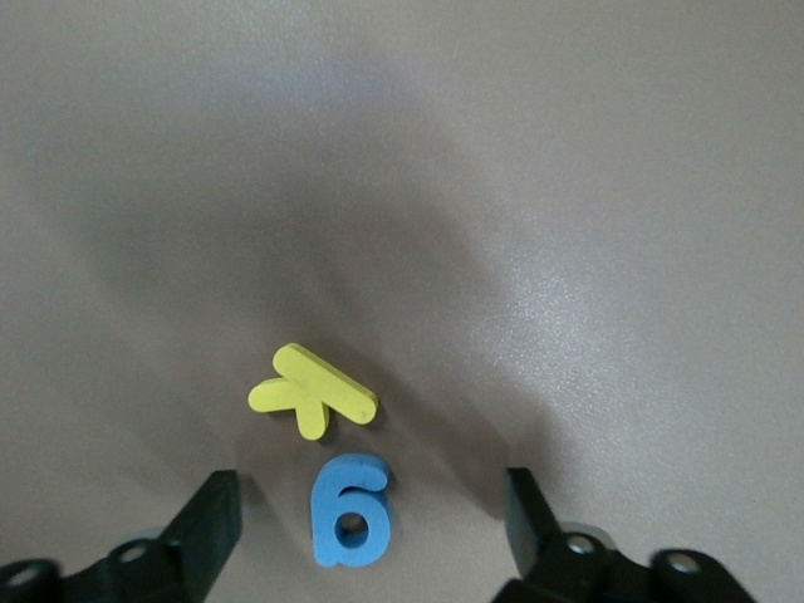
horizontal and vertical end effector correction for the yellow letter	0.02 m left and 0.04 m up.
